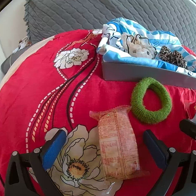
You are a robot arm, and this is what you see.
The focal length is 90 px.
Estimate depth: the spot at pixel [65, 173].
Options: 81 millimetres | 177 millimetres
81 millimetres
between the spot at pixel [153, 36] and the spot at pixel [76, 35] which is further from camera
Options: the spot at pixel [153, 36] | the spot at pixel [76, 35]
the spot at pixel [76, 35]
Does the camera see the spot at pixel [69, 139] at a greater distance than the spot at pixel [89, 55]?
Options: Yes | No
No
